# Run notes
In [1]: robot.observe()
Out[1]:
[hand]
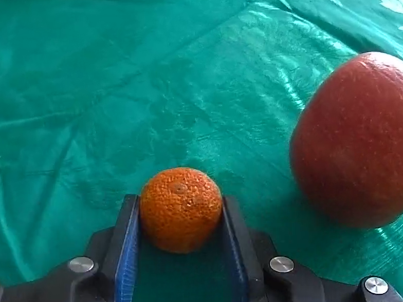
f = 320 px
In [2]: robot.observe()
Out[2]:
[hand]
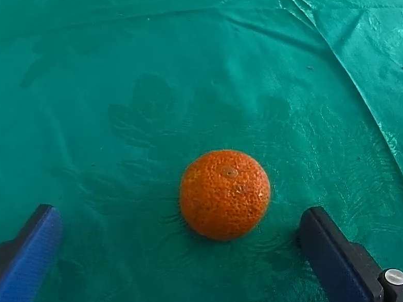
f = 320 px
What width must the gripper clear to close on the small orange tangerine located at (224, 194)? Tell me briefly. 0.031m
